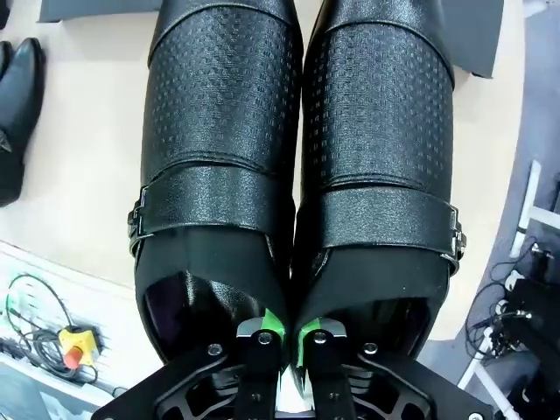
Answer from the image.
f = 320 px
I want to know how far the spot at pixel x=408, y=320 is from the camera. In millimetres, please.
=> The depth is 116 millimetres.
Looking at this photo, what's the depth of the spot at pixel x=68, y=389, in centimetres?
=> Roughly 58.3 centimetres from the viewpoint.
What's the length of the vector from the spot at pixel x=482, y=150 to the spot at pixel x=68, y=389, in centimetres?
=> They're about 98.6 centimetres apart.
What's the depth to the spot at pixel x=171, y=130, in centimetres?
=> It's roughly 11.4 centimetres from the lens.
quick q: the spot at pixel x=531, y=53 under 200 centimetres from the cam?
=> Yes
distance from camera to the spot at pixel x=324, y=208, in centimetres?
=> Close to 11.1 centimetres.
